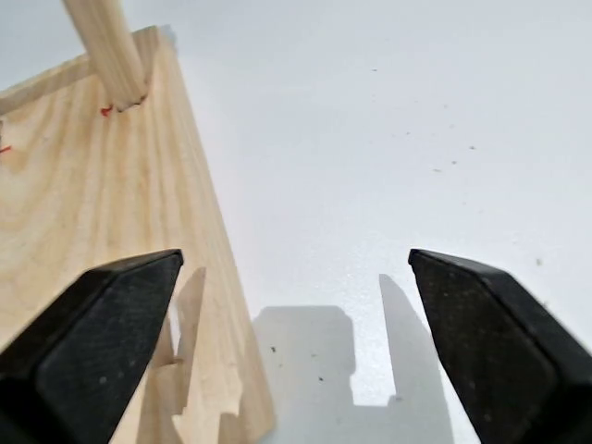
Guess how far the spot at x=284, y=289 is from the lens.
5.0 inches

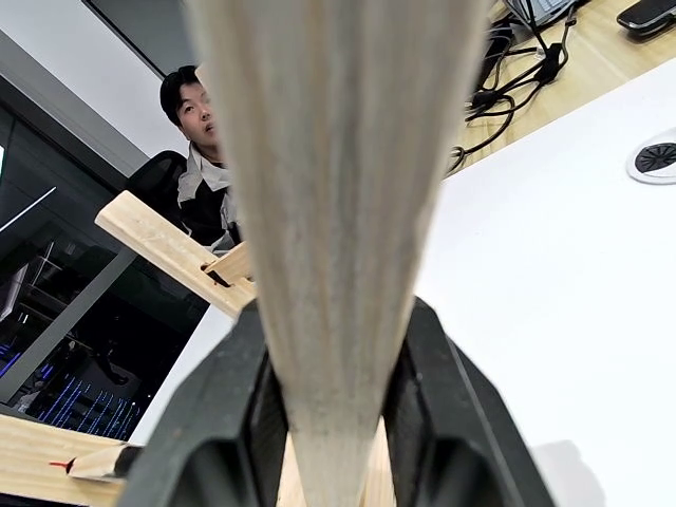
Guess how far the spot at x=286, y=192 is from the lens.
1.7 inches

